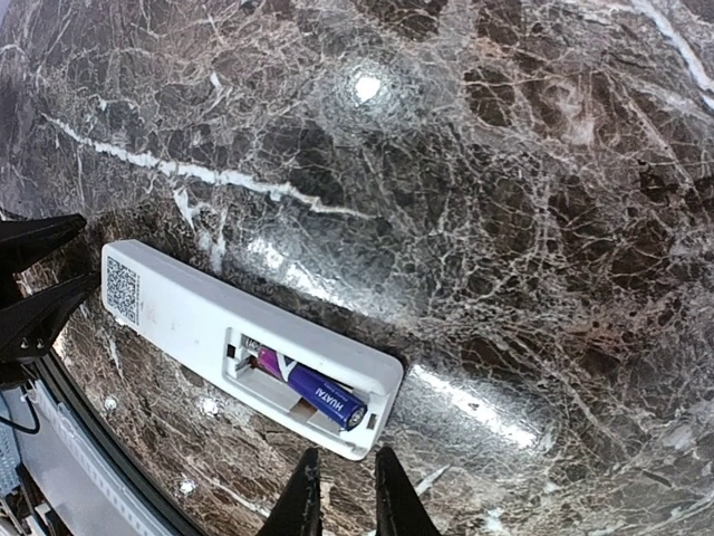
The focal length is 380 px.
Query: In this wrist-camera shot, is the QR code to the right or the left of the purple battery?
Result: left
Query: If the gripper has to reach the QR code, which way should it move vertically in the image, up or down?
Result: up
Query: Which vertical direction in the image is the purple battery from the QR code? Answer up or down.
Result: down
